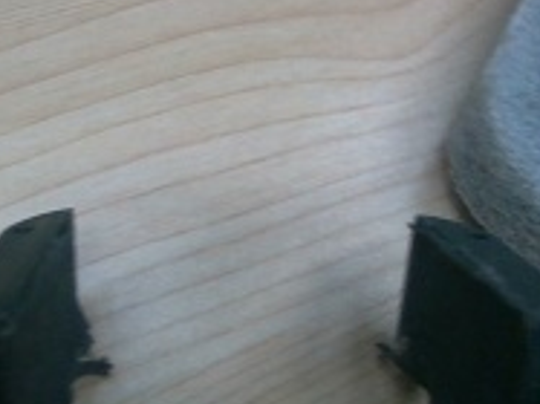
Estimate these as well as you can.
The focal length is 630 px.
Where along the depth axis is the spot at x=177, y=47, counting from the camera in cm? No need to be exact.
~15 centimetres
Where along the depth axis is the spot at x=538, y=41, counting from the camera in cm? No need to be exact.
~12 centimetres
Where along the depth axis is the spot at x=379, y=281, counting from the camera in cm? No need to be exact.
~12 centimetres
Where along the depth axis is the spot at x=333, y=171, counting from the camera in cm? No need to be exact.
~13 centimetres
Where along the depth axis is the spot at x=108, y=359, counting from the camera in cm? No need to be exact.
~10 centimetres
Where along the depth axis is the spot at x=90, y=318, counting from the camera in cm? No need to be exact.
~11 centimetres
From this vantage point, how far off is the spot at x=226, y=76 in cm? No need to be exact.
~14 centimetres
